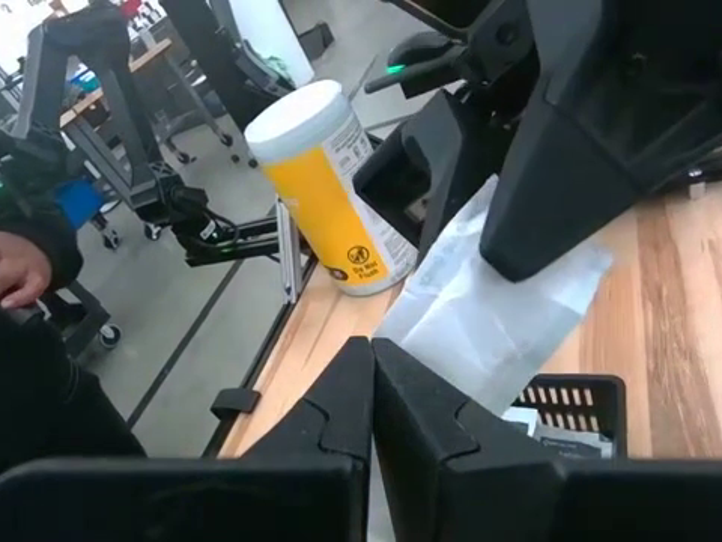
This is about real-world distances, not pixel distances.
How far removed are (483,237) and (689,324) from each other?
32.6cm

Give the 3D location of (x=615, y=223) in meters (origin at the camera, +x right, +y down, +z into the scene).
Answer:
(0.240, -0.045, 0.475)

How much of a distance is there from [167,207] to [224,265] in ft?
6.678

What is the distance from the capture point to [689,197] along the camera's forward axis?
460 mm

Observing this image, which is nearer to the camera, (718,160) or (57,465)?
(57,465)

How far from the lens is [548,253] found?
0.126m

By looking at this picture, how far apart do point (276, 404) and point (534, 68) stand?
1.306 ft

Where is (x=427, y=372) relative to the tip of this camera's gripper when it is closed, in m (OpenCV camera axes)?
(0.009, -0.001, -0.024)

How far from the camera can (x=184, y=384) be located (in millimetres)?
1994

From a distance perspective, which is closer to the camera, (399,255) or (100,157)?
(399,255)

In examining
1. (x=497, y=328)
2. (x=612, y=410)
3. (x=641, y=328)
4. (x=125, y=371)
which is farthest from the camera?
(x=125, y=371)

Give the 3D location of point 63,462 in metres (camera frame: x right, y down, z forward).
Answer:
(-0.021, 0.014, 0.033)

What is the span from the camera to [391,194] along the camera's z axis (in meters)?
0.229

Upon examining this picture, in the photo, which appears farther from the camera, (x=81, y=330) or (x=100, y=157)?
(x=100, y=157)

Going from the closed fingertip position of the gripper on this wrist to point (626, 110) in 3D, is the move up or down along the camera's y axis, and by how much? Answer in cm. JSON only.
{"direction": "up", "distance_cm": 6.1}

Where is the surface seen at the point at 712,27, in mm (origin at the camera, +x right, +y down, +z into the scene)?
(86, -60, 125)

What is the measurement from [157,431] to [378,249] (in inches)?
66.16

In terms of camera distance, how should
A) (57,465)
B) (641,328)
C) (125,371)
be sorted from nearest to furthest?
(57,465)
(641,328)
(125,371)

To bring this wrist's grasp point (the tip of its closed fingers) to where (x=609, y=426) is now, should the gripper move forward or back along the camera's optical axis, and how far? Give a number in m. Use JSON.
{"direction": "forward", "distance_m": 0.205}

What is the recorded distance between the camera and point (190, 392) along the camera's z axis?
1.943 m

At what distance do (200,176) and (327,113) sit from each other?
11.679ft

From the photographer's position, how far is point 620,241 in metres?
0.456

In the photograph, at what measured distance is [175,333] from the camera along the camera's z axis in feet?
7.714

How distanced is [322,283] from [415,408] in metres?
0.538

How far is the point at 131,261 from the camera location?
3.380 m

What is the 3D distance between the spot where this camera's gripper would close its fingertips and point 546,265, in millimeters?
50

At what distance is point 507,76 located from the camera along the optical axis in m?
0.186
